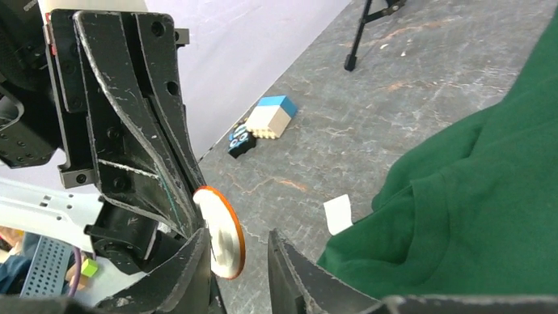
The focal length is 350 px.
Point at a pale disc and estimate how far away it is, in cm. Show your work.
Pixel: (213, 204)
Opposite edges: (210, 187), (234, 278)
Apparent span = √((234 - 210)² + (278 - 187)²) = 94 px
True span ≈ 4.1 cm
Distance from the camera = focal length · true span / apparent span = 350 · 4.1 / 94 = 15.3 cm
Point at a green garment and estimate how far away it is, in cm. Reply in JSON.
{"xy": [475, 228], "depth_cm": 24.7}
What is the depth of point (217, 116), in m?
0.744
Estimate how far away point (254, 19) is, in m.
0.664
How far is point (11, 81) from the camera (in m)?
0.251
